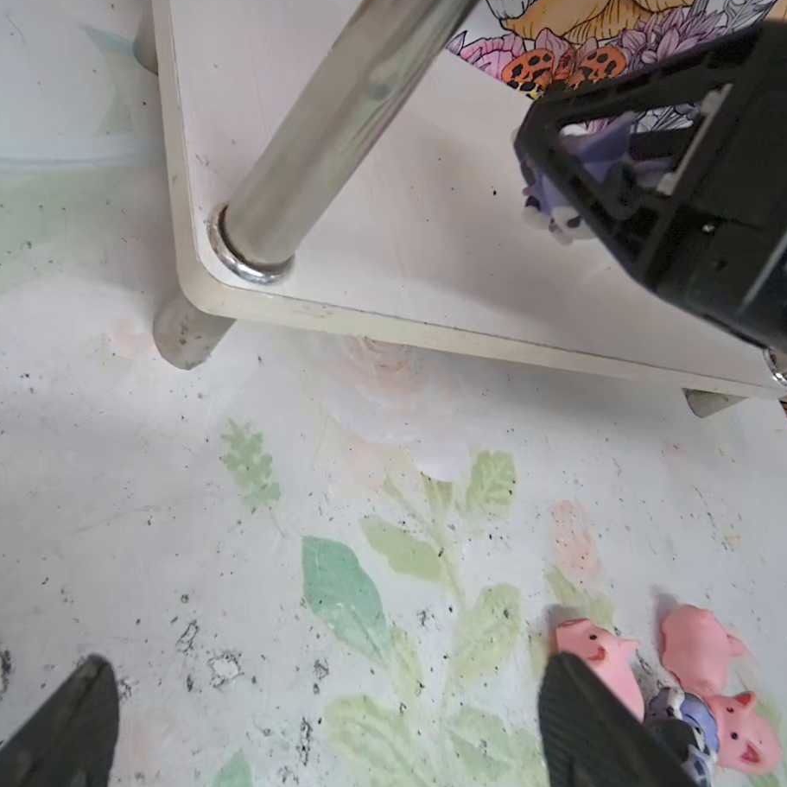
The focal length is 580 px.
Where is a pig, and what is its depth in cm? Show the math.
Location: (697, 645)
Opposite edges: (673, 675), (722, 626)
Apparent size = √((722 − 673)² + (675 − 626)²) = 69 px
True size ≈ 3.6 cm
Distance from the camera = focal length × true size ÷ apparent size = 580 × 3.6 ÷ 69 = 30.3 cm
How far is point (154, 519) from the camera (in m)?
0.202
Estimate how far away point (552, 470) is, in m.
0.345
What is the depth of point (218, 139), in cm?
20.7
